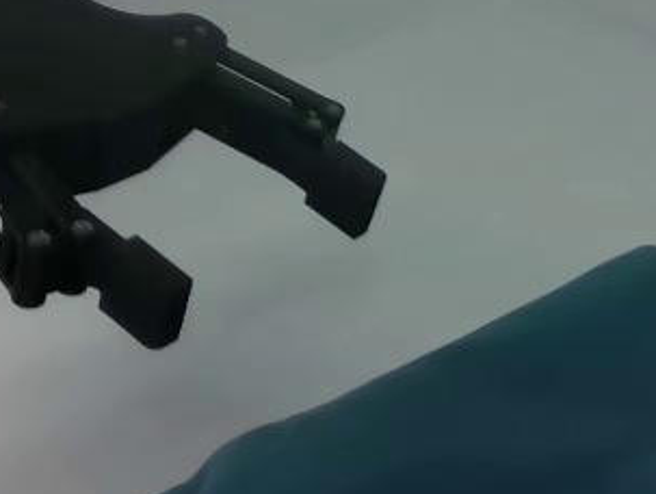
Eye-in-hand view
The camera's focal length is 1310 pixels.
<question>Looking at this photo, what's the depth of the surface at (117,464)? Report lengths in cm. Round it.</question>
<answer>The camera is separated from the surface at (117,464) by 45 cm.</answer>
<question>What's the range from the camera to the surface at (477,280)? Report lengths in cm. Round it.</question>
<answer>The surface at (477,280) lies at roughly 51 cm from the camera.</answer>
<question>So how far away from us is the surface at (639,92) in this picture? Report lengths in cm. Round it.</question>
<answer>The camera sees the surface at (639,92) at a depth of 63 cm.</answer>
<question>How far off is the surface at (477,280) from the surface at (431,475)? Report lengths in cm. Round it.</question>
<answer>Going straight from the surface at (431,475) to the surface at (477,280) covers 12 cm.</answer>
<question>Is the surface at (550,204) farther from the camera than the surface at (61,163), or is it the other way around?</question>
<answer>Of the surface at (550,204) and the surface at (61,163), the one with the larger depth is the surface at (550,204).</answer>
